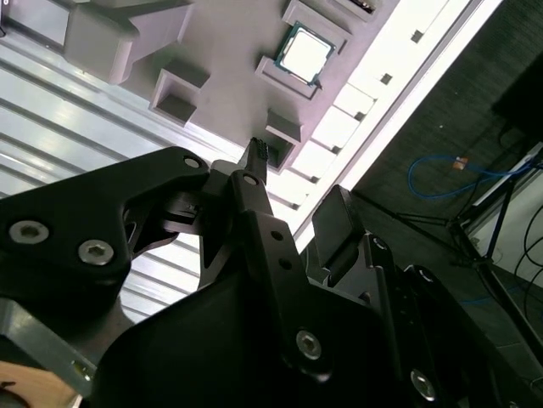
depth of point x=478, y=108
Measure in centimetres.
Point x=478, y=108 lies at roughly 114.6 cm from the camera.
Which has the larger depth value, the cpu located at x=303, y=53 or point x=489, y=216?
Of the pair the cpu located at x=303, y=53 and point x=489, y=216, the one farther out is point x=489, y=216.
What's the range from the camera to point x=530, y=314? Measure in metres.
Looking through the camera, point x=530, y=314 is about 1.540 m away.
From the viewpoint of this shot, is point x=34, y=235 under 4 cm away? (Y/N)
N.
